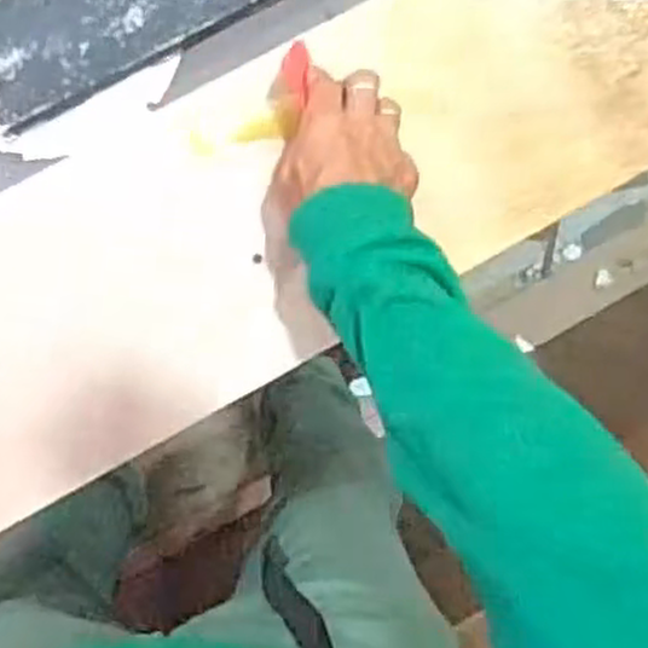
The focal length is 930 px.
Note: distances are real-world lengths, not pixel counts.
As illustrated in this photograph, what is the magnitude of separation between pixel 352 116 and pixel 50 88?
0.704ft

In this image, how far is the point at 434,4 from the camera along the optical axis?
669mm

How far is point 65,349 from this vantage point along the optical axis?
643 millimetres

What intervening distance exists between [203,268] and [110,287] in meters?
0.067

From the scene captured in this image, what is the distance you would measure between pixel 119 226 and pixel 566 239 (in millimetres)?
934

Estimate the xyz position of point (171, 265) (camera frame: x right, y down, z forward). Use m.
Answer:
(-0.109, -0.042, 0.652)

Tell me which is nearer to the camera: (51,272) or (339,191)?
(339,191)

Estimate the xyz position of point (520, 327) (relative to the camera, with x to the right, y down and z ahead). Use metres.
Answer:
(0.288, 0.000, 1.444)

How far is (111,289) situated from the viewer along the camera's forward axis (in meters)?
0.645

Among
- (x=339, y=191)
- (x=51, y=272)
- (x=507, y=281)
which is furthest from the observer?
(x=507, y=281)

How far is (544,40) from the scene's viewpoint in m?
0.682

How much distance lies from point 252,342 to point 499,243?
0.192 metres

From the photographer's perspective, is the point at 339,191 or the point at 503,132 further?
the point at 503,132

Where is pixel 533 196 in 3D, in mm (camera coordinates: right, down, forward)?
(149, -94, 689)

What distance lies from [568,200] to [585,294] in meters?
0.788

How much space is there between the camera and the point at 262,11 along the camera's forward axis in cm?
66.3

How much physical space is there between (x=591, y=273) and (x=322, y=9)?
2.920 feet

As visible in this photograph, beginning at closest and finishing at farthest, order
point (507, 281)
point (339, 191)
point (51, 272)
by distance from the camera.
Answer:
point (339, 191)
point (51, 272)
point (507, 281)

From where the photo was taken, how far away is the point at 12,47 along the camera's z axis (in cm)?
59.5

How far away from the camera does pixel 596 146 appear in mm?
696

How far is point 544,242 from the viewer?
1430 millimetres

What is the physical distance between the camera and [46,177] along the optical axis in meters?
0.625
